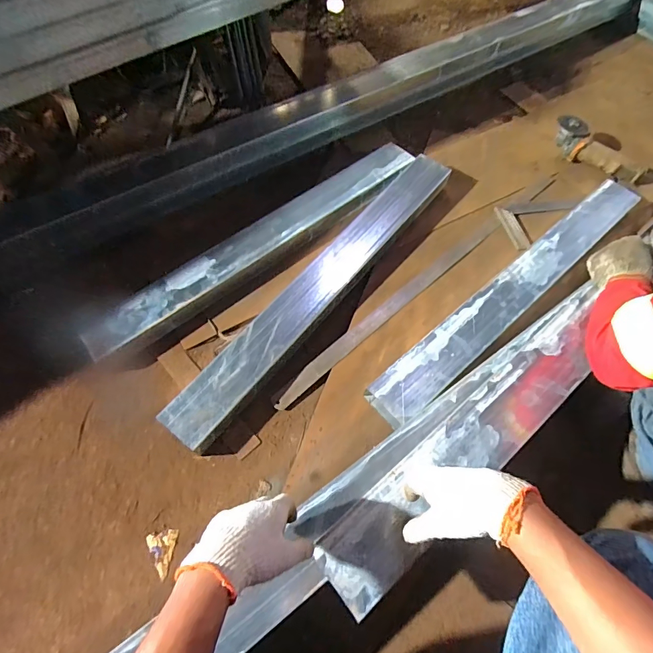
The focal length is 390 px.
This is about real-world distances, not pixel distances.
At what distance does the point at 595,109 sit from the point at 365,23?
90.4 centimetres

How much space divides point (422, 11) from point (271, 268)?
1.381 m

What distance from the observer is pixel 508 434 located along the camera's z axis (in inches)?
22.99

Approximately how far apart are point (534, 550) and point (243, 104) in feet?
4.233

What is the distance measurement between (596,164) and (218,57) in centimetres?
115.2

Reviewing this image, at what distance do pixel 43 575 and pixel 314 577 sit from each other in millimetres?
469

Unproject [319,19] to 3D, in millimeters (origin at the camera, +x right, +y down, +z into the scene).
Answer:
(-27, -1170, 1486)

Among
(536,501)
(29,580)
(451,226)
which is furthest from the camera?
(451,226)

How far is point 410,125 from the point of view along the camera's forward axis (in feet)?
4.165

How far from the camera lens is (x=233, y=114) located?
1217 mm

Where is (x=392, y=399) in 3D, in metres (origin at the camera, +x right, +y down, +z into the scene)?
(0.124, 0.137, 0.734)

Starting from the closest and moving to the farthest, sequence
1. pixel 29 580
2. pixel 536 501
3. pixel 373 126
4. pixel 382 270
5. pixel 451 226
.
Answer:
pixel 536 501 → pixel 29 580 → pixel 382 270 → pixel 451 226 → pixel 373 126

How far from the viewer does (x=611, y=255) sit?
698 mm

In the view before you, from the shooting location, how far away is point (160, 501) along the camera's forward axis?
0.693 metres

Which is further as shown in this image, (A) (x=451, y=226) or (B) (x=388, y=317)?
(A) (x=451, y=226)

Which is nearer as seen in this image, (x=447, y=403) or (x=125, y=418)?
(x=447, y=403)

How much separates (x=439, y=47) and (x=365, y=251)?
0.838 m

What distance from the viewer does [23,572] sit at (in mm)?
648

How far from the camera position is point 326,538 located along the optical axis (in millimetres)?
512

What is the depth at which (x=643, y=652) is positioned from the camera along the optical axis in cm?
28.4

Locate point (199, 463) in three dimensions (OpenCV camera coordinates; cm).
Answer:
(-23.8, 25.7, 73.0)

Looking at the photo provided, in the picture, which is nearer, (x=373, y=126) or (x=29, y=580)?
(x=29, y=580)

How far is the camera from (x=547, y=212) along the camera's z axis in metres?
1.062
